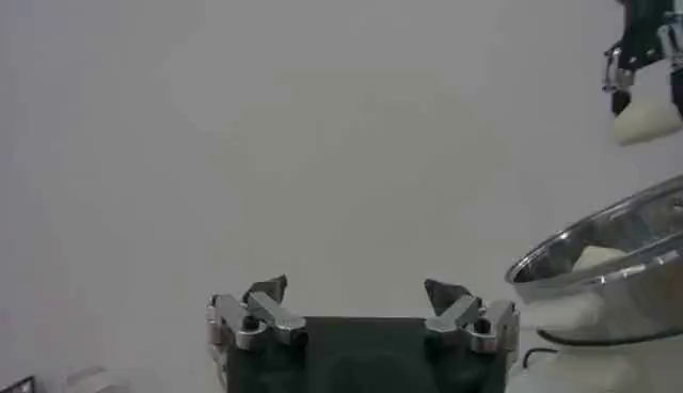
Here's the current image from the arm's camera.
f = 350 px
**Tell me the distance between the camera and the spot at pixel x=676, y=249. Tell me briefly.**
Somewhere near 331 millimeters.

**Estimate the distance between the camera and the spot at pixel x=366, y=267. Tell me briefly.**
Approximately 719 millimeters.

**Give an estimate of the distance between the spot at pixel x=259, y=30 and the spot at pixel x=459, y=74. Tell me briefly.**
Roughly 465 millimeters.

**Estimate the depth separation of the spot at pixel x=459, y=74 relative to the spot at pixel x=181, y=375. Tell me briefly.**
The spot at pixel x=459, y=74 is 149 millimeters farther back.

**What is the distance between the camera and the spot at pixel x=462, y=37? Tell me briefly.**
About 844 millimeters.

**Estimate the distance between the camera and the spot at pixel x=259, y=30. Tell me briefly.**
Somewhere near 763 millimeters.

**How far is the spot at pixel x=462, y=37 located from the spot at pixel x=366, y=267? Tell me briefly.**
About 593 millimeters.

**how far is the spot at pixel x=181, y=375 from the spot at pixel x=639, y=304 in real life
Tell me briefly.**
Around 725 millimeters.

